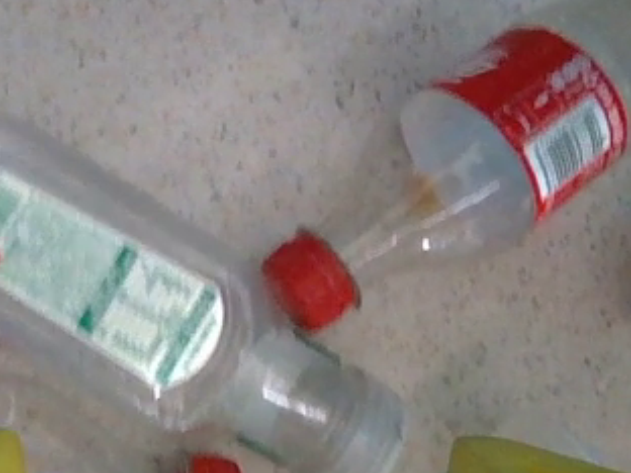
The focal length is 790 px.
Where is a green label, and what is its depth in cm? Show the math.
Pixel: (148, 314)
Edges: (63, 325), (120, 235)
Apparent size = √((120 − 63)² + (325 − 235)²) = 107 px
True size ≈ 2.9 cm
Distance = focal length × true size ÷ apparent size = 790 × 2.9 ÷ 107 = 21.4 cm
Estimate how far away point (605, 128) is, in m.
0.257
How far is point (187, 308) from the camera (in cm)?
22.2
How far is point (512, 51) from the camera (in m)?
0.266
